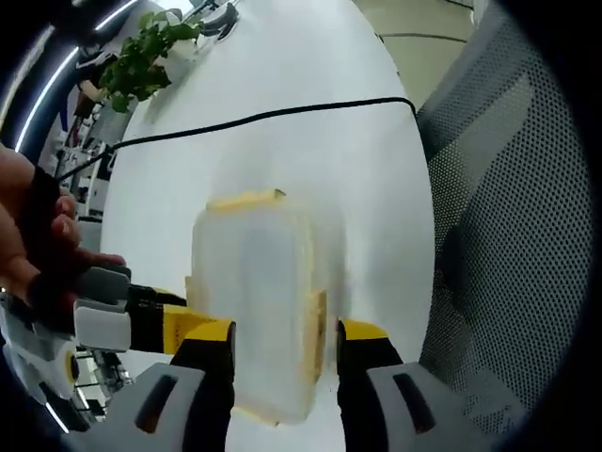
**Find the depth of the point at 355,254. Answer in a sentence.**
The camera sees the point at 355,254 at a depth of 0.173 metres.

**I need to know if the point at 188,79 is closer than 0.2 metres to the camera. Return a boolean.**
false

